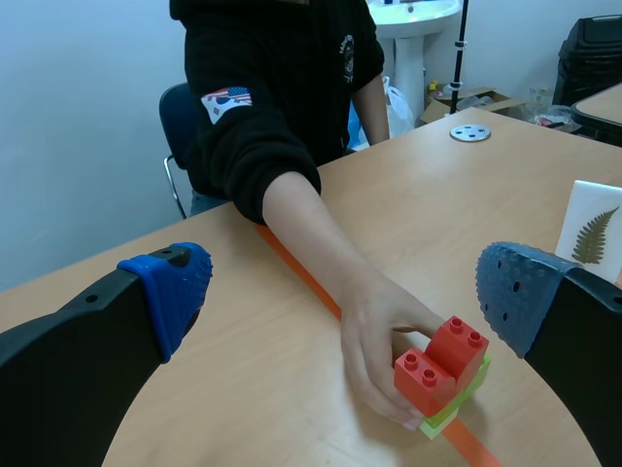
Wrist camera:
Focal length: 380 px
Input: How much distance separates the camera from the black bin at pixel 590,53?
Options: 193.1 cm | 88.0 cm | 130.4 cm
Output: 193.1 cm
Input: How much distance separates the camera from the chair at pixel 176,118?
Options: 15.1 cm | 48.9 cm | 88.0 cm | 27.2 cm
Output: 88.0 cm
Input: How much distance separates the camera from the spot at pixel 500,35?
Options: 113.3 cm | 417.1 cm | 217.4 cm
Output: 217.4 cm
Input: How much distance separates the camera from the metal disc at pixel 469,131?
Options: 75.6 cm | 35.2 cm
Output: 75.6 cm
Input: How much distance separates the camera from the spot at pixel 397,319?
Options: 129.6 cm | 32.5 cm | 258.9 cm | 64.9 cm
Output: 32.5 cm
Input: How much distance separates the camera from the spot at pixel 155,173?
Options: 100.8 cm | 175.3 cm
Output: 100.8 cm
